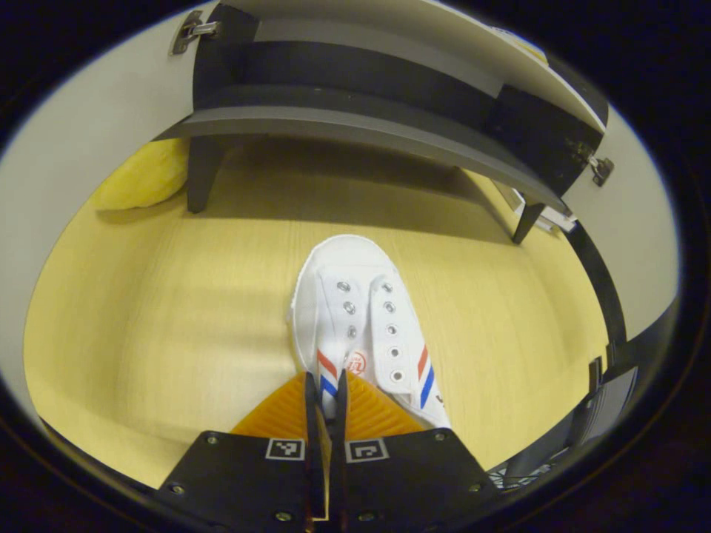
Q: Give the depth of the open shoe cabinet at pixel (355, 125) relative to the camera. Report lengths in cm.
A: Approximately 14.5 centimetres
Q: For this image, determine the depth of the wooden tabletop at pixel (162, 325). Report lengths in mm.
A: Approximately 144 millimetres
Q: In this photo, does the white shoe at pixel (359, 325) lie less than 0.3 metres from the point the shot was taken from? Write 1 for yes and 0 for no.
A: 1
